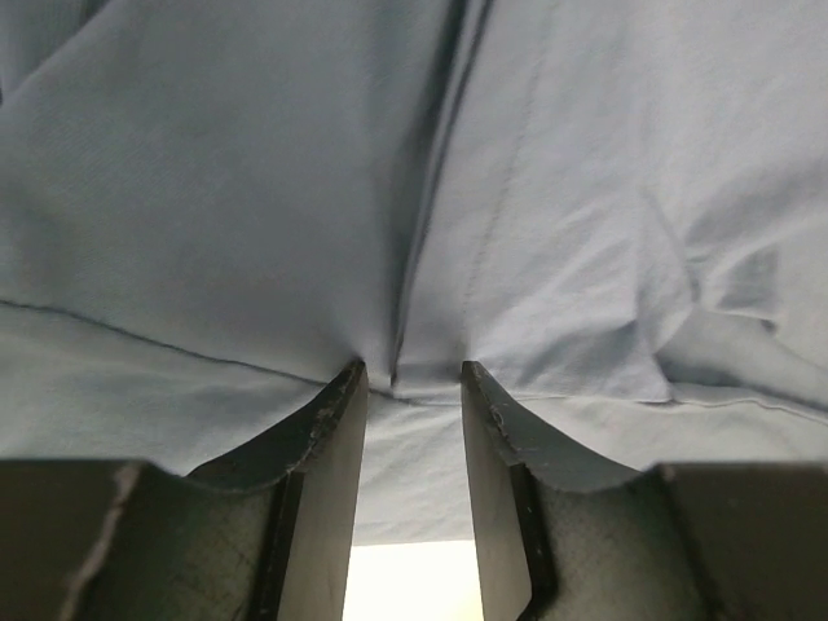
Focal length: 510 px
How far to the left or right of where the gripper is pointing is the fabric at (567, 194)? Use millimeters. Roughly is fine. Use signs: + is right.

45

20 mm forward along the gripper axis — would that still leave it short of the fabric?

Yes.

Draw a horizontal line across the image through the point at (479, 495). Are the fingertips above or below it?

Above.

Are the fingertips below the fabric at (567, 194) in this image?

Yes.

